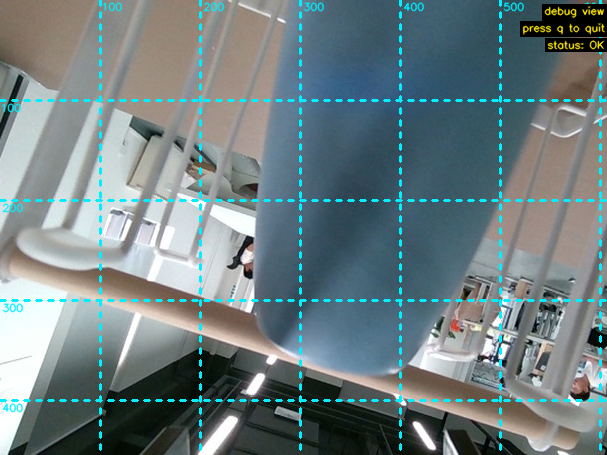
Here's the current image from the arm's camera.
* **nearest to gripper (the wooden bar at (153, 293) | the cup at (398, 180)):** The wooden bar
